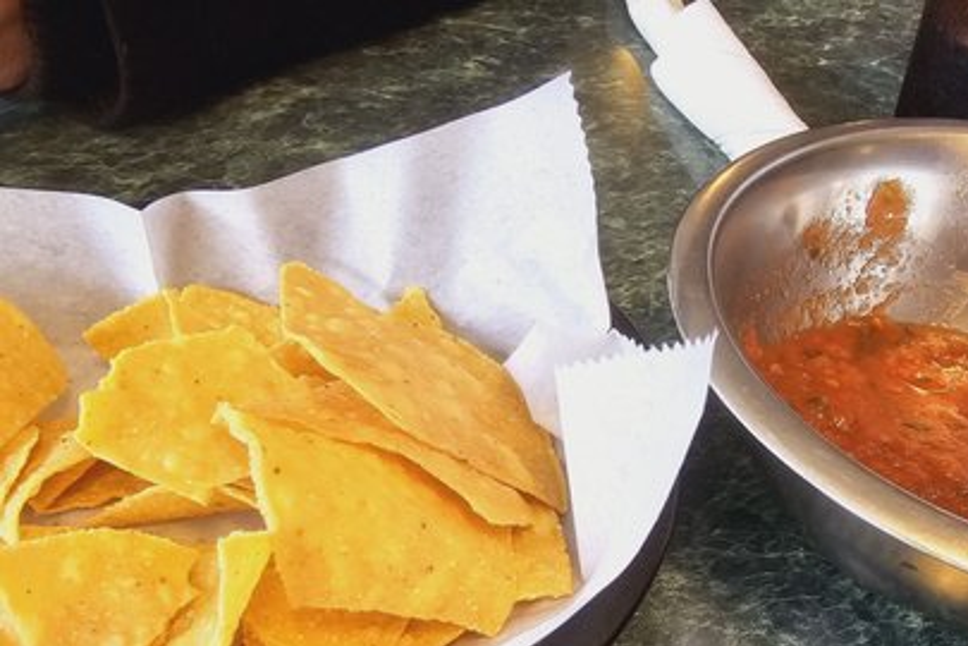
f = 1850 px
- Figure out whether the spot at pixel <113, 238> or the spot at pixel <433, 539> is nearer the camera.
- Going with the spot at pixel <433, 539>.
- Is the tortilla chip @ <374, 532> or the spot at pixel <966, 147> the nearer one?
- The tortilla chip @ <374, 532>, by the look of it.
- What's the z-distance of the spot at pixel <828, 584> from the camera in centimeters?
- Depth: 41.0 cm.
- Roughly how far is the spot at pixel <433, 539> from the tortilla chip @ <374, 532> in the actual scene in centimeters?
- Estimated: 1.3 cm.
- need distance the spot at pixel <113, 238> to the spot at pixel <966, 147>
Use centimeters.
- It's about 21.4 cm.
